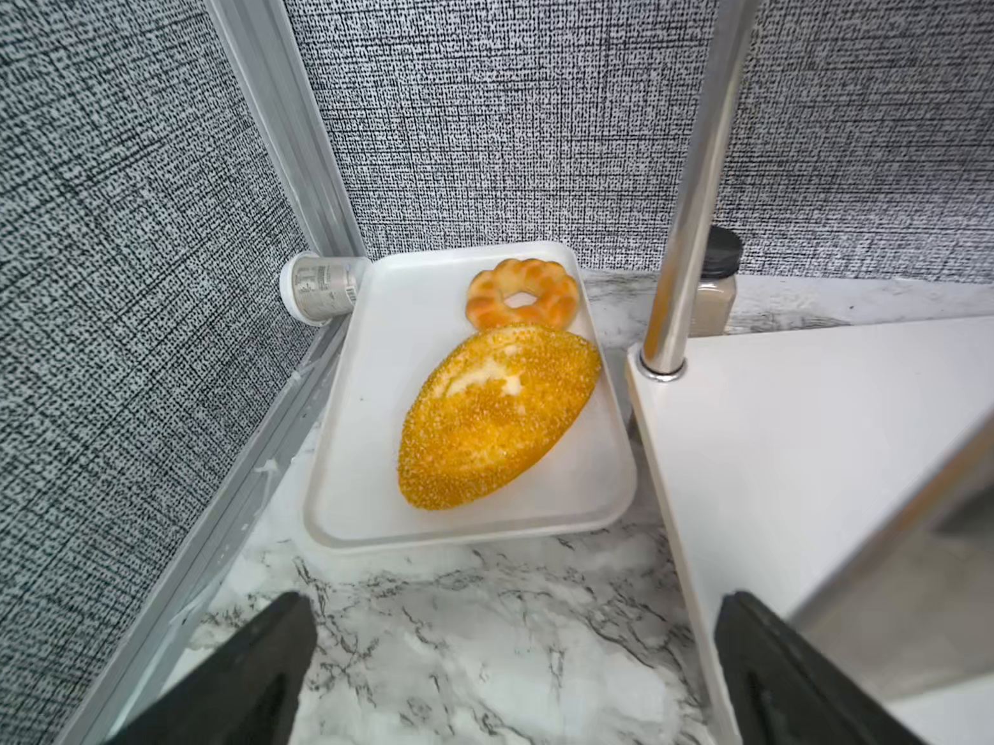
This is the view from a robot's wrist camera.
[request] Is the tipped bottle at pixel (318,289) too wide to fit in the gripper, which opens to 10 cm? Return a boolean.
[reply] false
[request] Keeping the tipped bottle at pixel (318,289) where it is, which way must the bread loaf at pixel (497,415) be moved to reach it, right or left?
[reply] left
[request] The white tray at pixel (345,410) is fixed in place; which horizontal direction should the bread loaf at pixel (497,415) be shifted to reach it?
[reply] left
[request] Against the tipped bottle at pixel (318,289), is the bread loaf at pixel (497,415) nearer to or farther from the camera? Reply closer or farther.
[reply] closer
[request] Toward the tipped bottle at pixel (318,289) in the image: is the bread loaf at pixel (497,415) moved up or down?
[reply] up
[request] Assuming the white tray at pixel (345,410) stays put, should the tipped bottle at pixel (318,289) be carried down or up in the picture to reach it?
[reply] down
